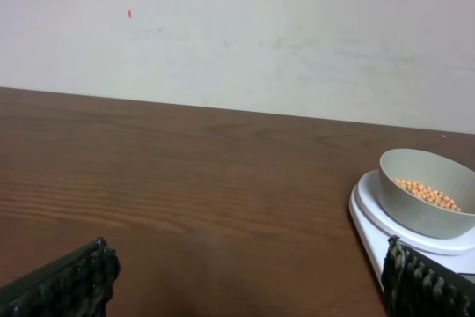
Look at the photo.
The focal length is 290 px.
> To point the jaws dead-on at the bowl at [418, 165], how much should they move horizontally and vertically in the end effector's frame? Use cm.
To line the gripper up with the bowl at [418, 165] in its own frame, it should move 20.6 centimeters to the right and 9.2 centimeters down.
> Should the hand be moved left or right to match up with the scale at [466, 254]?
I'm going with right.
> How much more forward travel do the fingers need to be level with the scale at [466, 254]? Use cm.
15.5 centimeters.
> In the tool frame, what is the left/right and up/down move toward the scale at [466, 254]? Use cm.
To line the gripper up with the scale at [466, 254] in its own frame, it should move 22.7 centimeters to the right and 15.1 centimeters down.
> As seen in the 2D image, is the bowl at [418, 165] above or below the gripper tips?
In the 2D image, the bowl at [418, 165] is above the gripper tips.
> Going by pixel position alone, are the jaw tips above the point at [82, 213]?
No.
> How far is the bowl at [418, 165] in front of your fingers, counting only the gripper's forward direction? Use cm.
24.5 centimeters ahead.
